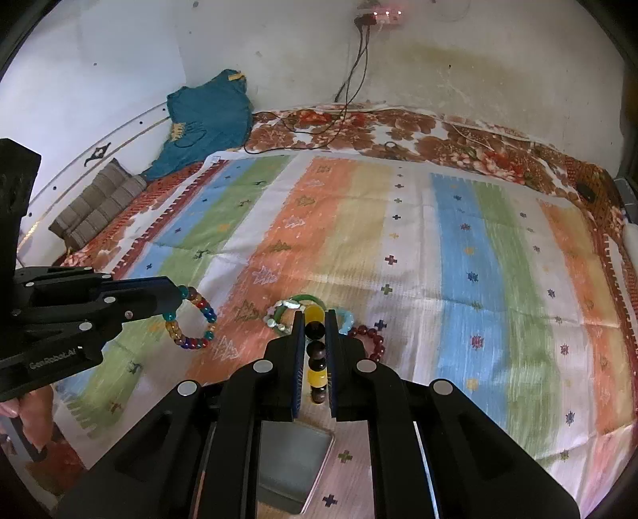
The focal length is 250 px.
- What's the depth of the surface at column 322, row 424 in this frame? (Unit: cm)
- 23 cm
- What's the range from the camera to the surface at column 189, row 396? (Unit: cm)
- 6 cm
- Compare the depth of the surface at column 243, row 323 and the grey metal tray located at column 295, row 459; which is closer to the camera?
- The grey metal tray located at column 295, row 459
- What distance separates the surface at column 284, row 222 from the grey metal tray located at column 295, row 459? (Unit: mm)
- 398 mm
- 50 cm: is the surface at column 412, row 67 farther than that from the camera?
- Yes
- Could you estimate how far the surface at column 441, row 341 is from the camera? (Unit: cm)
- 28 cm
